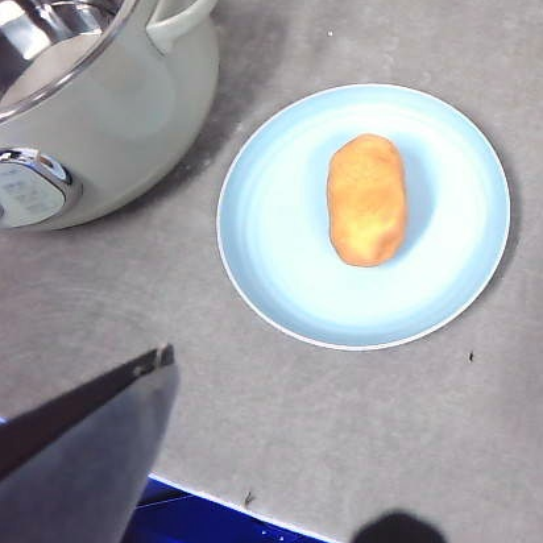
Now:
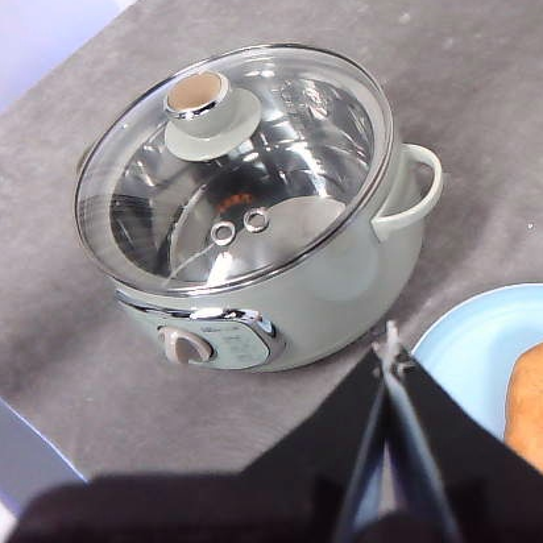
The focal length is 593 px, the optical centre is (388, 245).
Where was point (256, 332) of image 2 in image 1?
[42, 175]
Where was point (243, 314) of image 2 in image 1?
[18, 154]
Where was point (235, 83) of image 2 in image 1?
out of view
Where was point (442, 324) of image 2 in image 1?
[254, 143]
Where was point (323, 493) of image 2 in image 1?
on the gripper
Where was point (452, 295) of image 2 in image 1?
[263, 117]
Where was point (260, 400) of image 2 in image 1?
[74, 258]
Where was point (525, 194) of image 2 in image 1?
[321, 2]
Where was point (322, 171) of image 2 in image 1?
out of view
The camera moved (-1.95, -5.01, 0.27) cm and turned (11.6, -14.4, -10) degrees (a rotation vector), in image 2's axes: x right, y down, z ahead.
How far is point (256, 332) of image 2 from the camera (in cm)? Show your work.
In image 1: (42, 175)
Lens distortion: small
Without the rotation = (42, 175) rotated by (-11.6, 14.4, 10) degrees = (227, 256)
Disparity in y = 256 - 332 = -76 px
Pixels from centre = 256 - 245 = 11 px
Depth = (focal length * move down - pixels from centre * move ahead) / disparity = (593 * (-5.01) - 11 * 0.27) / (-76) = (-2970.93 - 2.97) / (-76) = -2973.9 / (-76) = 39.1 cm
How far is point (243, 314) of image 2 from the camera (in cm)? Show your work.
In image 1: (18, 154)
Lens distortion: small
Without the rotation = (18, 154) rotated by (-11.6, 14.4, 10) degrees = (213, 235)
Disparity in y = 235 - 314 = -79 px
Pixels from centre = 235 - 245 = -10 px
Depth = (focal length * move down - pixels from centre * move ahead) / disparity = (593 * (-5.01) - (-10) * 0.27) / (-79) = (-2970.93 - (-2.7)) / (-79) = -2968.23 / (-79) = 37.6 cm
